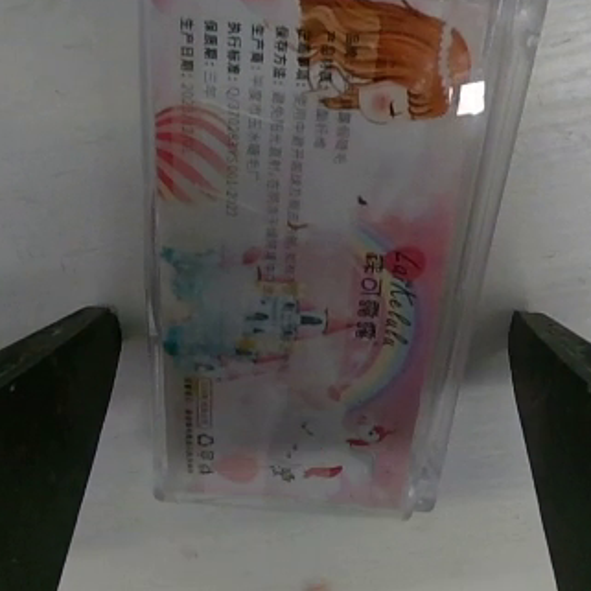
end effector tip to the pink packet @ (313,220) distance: 0.033 meters
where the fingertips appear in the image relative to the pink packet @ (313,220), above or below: below
